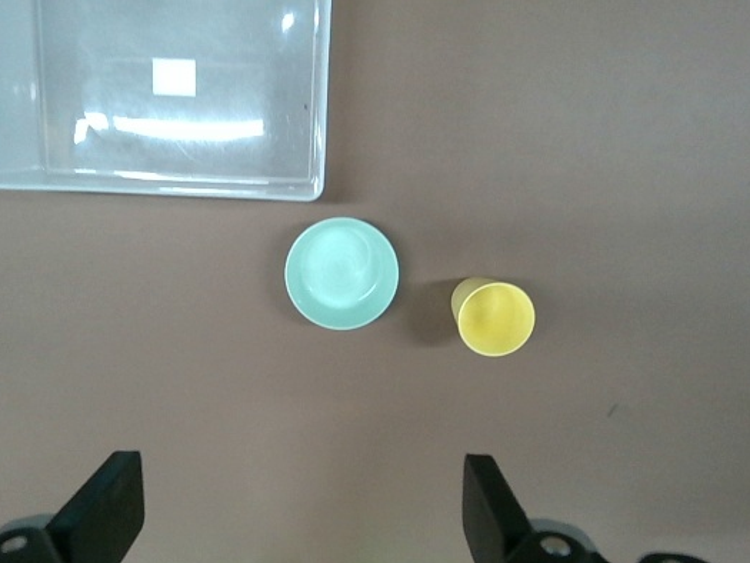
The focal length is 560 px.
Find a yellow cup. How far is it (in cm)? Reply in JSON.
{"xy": [492, 317], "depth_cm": 59.6}
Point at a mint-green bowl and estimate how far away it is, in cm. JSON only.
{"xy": [343, 275], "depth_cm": 62.6}
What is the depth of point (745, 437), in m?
0.671
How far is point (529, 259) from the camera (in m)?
0.627
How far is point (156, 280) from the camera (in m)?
0.626
